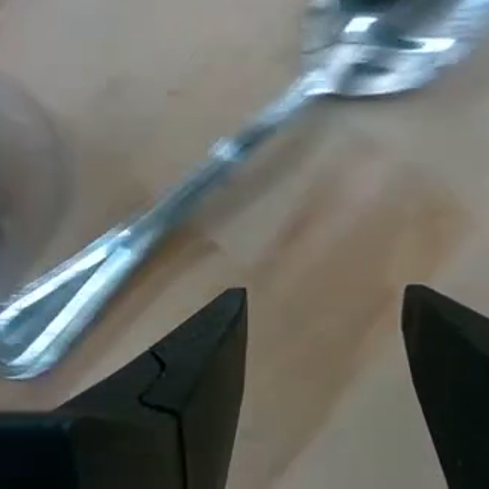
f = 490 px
To bring the tool in line with the metal spoon at x=195, y=182, nudge it left.
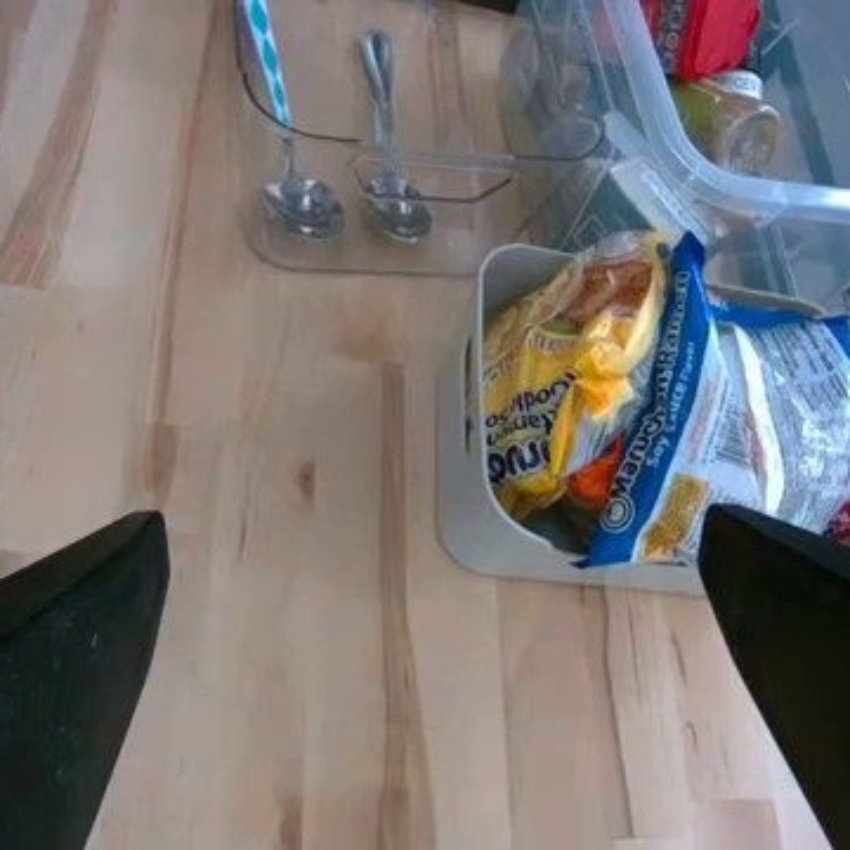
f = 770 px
To bring the tool in line with the snack bags at x=667, y=414, nudge it right.
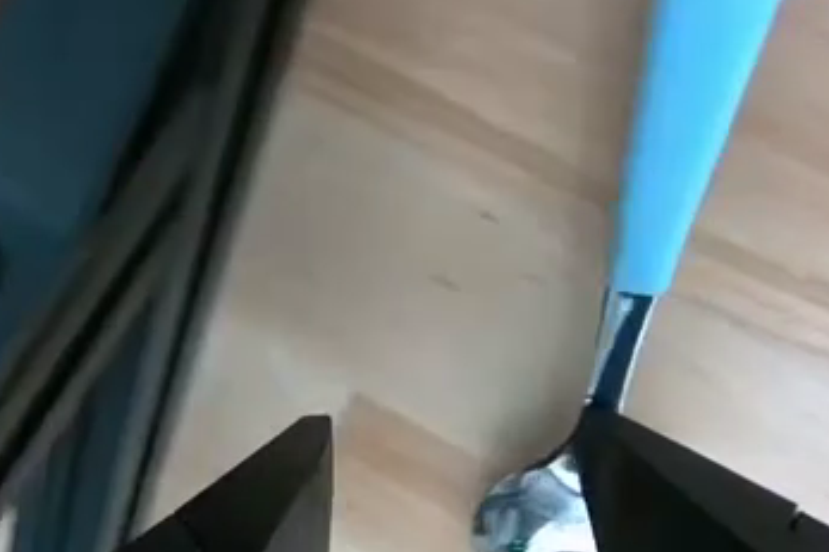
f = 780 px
To bring the tool in line with the light blue handle, nudge it right.
